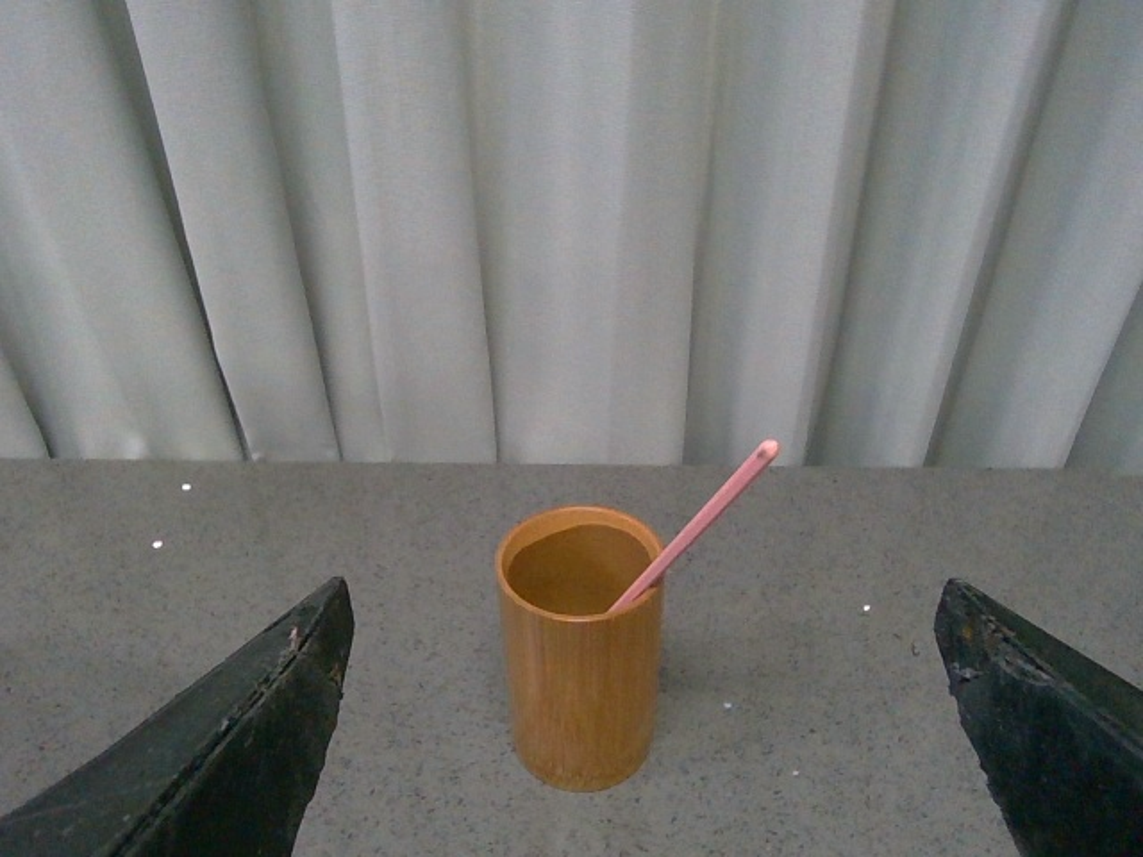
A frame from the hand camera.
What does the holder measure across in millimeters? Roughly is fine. About 75 millimetres.
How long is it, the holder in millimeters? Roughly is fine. About 148 millimetres.
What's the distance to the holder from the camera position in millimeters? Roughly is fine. About 325 millimetres.
